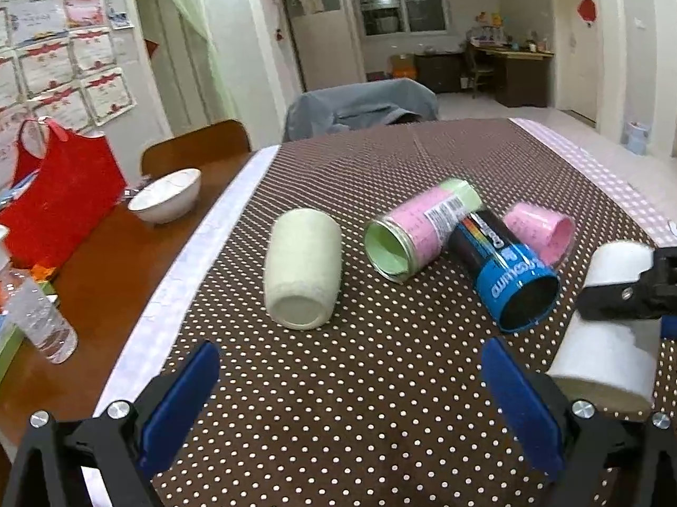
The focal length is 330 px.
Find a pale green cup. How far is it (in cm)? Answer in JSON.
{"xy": [301, 277], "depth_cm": 27.2}
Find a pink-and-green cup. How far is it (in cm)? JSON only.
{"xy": [420, 235], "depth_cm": 29.8}
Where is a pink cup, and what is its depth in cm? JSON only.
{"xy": [539, 232], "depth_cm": 27.3}
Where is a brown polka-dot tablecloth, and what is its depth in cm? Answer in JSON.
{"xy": [346, 424], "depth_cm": 21.6}
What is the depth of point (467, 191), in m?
0.339
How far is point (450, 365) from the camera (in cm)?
24.1
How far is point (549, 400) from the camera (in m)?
0.069
